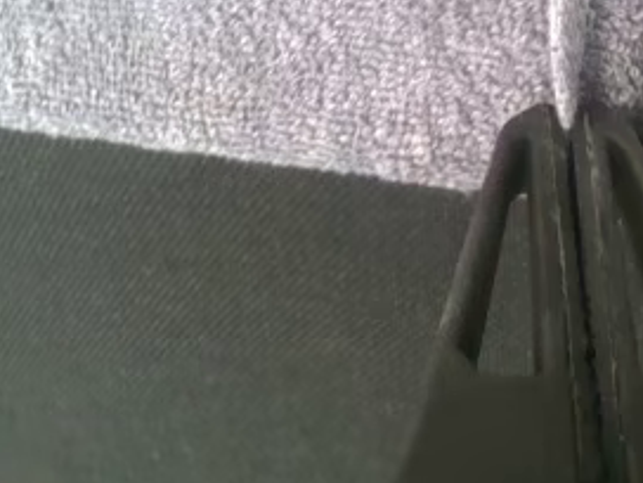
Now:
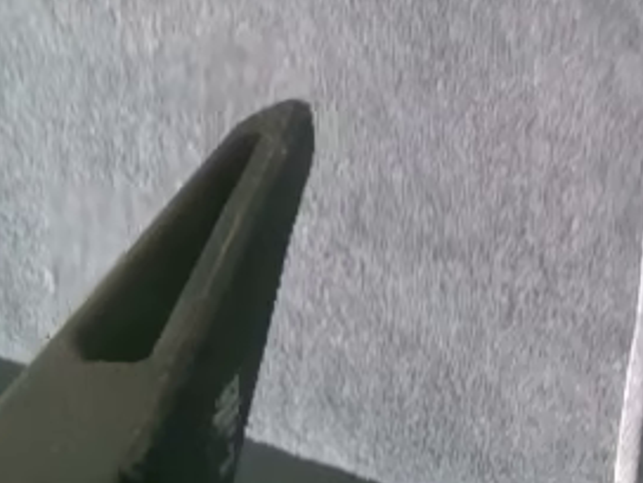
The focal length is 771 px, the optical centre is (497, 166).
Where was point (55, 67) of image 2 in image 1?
out of view
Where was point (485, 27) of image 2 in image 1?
out of view
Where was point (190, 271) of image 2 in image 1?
on the gripper
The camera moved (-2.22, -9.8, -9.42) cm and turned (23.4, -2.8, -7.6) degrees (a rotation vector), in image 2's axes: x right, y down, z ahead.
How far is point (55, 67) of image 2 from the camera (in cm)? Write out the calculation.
Same point in image 1: out of view, so can't triangulate
Depth ≈ 27.0 cm
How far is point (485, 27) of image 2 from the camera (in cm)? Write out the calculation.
Same point in image 1: out of view, so can't triangulate
Depth ≈ 21.3 cm
